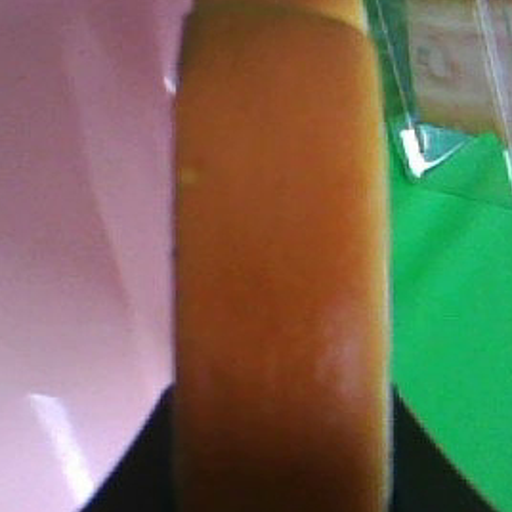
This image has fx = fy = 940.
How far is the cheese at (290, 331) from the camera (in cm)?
7.5
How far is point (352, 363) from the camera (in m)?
0.073
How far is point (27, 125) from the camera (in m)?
0.192
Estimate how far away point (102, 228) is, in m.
0.207
